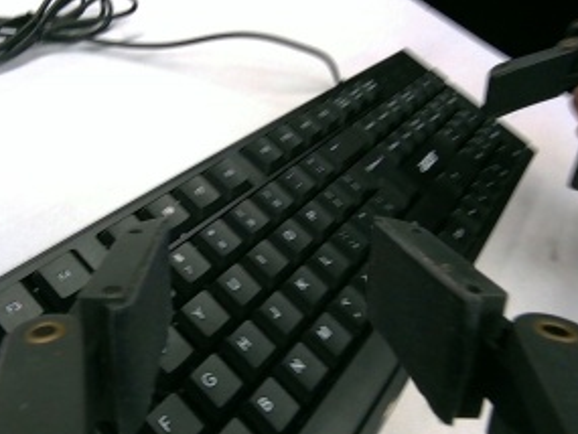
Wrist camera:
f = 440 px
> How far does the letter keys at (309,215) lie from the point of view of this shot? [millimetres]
204 mm
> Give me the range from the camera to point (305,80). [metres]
0.315 m
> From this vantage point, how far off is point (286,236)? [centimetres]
19.1 cm
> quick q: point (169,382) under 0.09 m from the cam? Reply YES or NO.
NO
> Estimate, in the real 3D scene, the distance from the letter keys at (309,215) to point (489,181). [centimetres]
14.5 cm
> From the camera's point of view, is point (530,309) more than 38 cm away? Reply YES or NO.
NO
